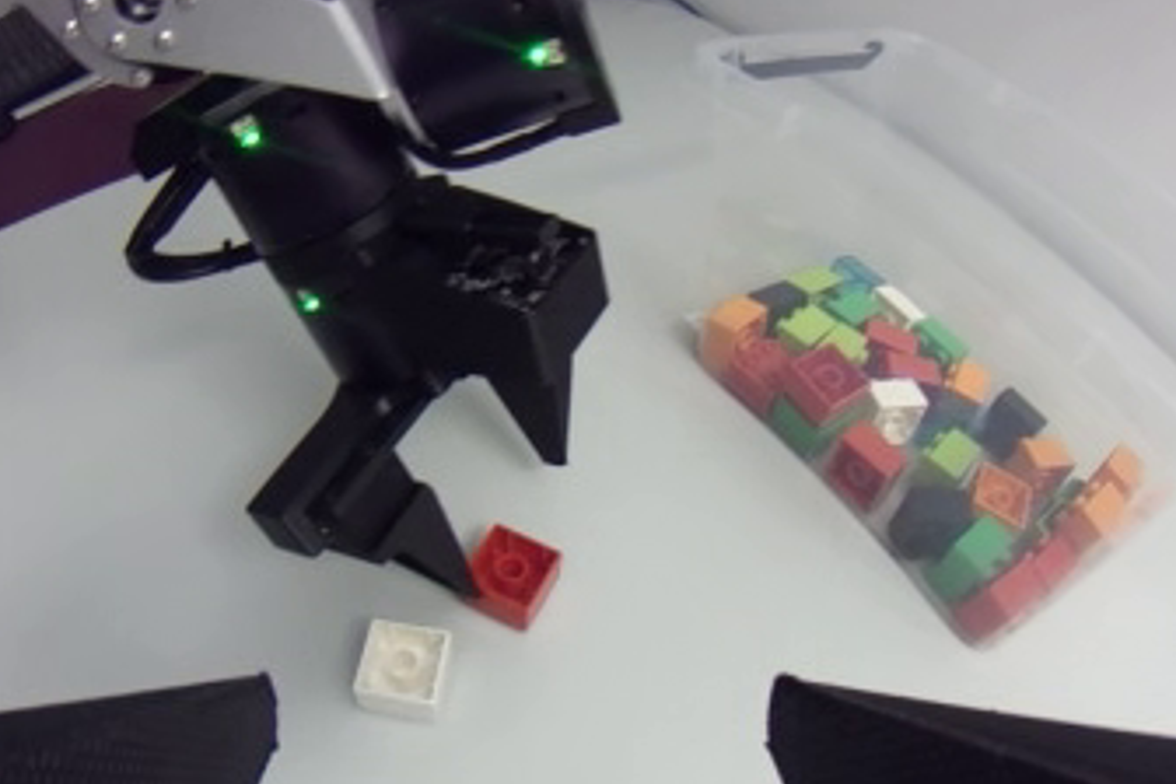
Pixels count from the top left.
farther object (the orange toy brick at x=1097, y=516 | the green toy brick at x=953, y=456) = the green toy brick
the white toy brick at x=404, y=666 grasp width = 1.4 in
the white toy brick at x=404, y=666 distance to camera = 11.9 in
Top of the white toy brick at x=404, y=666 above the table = 0.9 in
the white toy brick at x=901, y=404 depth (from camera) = 12.1 in
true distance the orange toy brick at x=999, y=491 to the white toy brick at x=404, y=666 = 9.7 in
